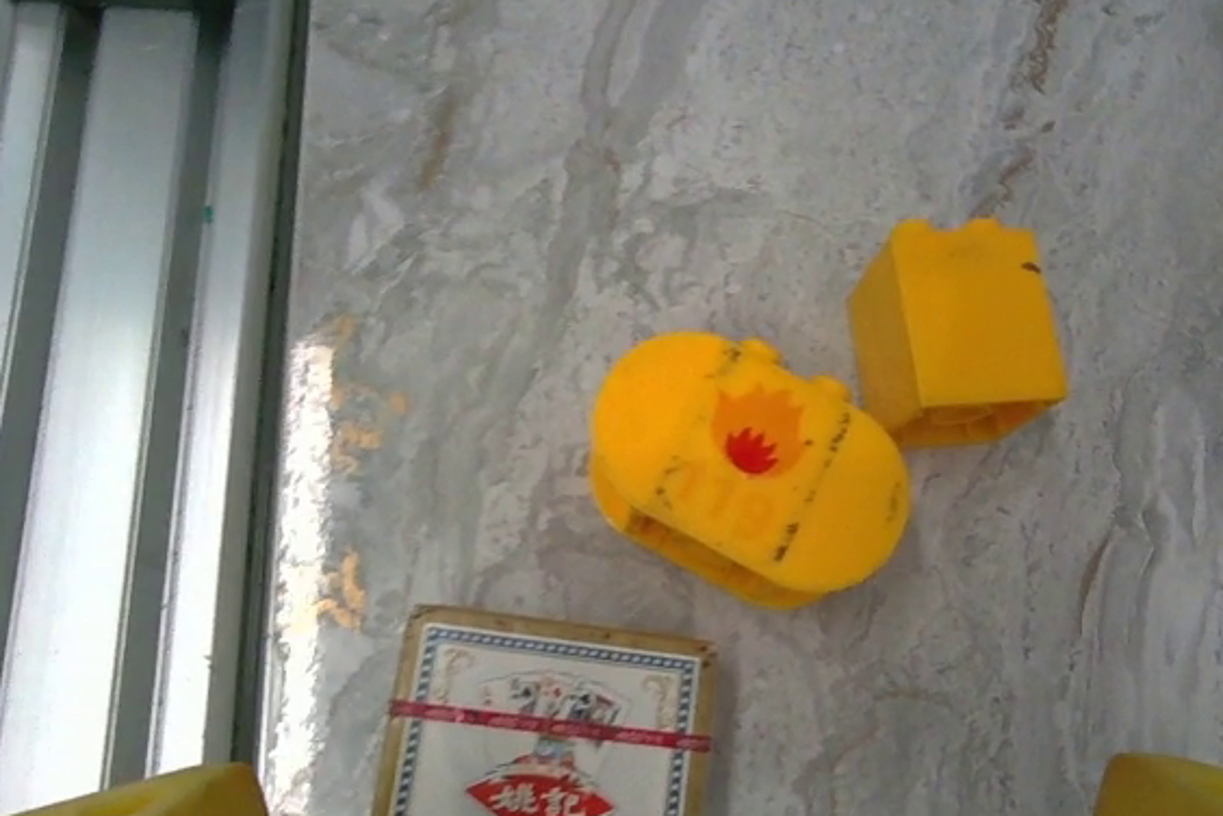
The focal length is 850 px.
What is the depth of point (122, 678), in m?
0.166
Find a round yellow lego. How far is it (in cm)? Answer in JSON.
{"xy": [742, 467], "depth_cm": 15.9}
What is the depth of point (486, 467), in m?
0.185
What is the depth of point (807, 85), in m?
0.219
